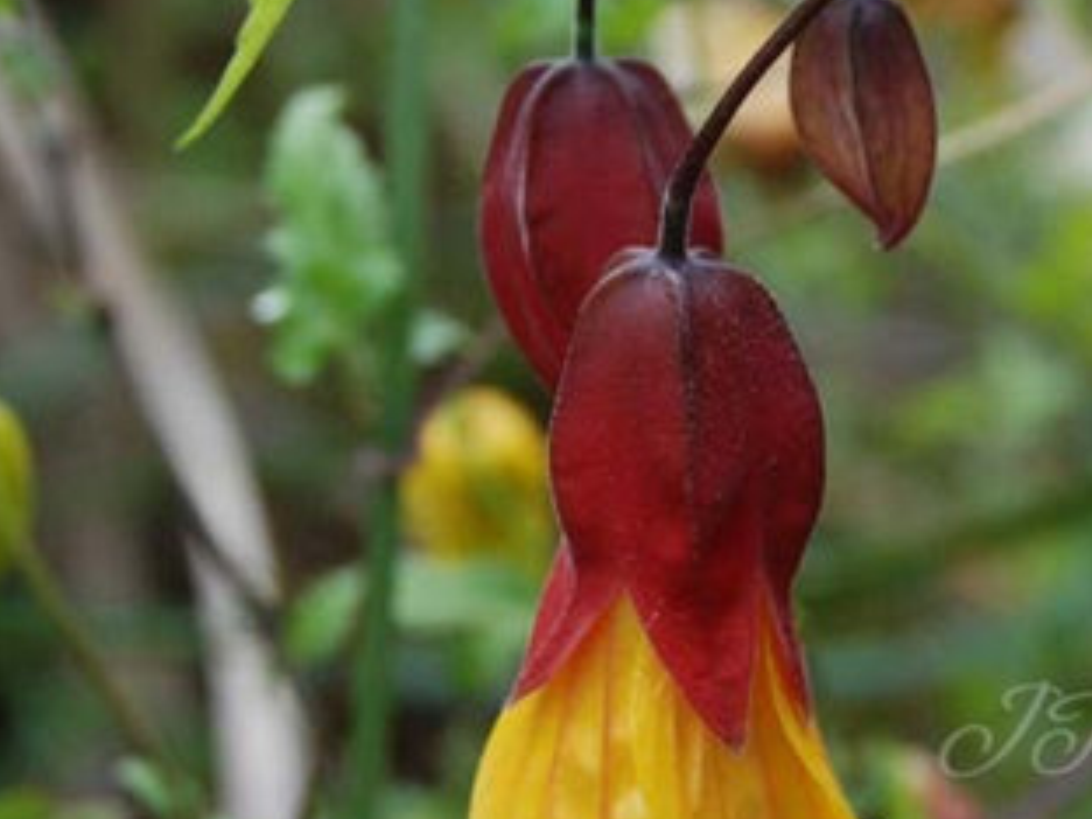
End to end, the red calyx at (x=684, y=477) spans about 3.4 cm.
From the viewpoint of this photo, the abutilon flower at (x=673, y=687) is 30.2 cm away.
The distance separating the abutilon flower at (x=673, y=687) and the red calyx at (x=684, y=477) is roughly 1.6 cm.
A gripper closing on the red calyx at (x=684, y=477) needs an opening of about 2.0 cm.
